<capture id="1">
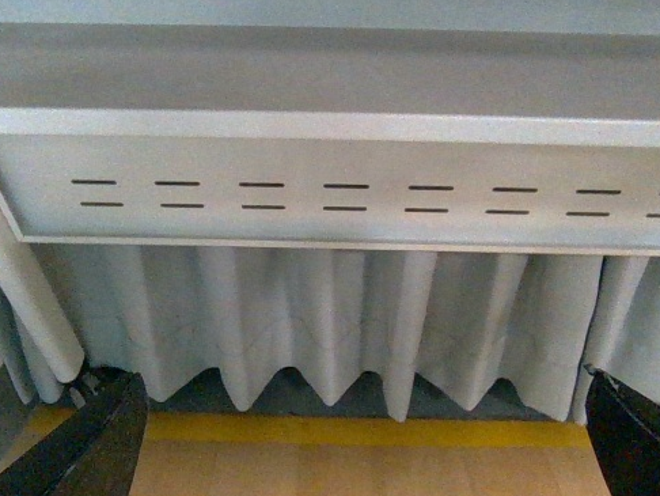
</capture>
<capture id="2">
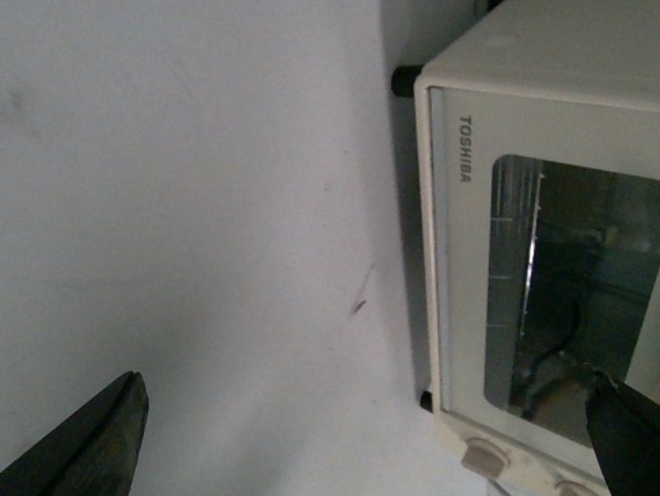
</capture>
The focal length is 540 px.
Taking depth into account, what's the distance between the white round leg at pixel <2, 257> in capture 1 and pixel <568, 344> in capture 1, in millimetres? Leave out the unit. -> 692
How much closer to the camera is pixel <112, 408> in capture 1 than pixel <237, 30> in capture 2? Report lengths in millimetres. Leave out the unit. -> 126
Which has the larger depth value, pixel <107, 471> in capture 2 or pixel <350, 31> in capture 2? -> pixel <350, 31> in capture 2
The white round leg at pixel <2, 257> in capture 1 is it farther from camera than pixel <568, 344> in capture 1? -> nope
